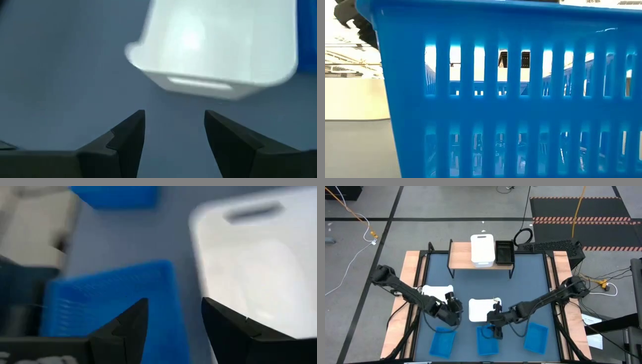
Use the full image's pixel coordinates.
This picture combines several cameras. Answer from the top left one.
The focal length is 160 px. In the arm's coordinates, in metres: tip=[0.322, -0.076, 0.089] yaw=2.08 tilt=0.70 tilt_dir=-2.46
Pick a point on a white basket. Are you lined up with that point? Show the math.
White basket: pixel (217, 44)
Spot straight below the gripper: (179, 130)
Offset right in the image ≈ 0.059 m
Offset up in the image ≈ 0.117 m
Image right, in the arm's axes = (cos(yaw), sin(yaw)) = (cos(2.08), sin(2.08)) = (-0.487, 0.873)
Image up, in the arm's axes = (-sin(yaw), cos(yaw)) = (-0.873, -0.487)
Move = offset right × image right + offset up × image up = 0.059 × (-0.487, 0.873) + 0.117 × (-0.873, -0.487) = (-0.131, -0.005) m
New position = tip + move = (0.322, -0.076) + (-0.131, -0.005) = (0.191, -0.081) m
Length of the move = √((-0.131)² + (-0.005)²) = 0.131 m
Lined up (within 0.02 m)? 0.131 ≥ 0.02, so no
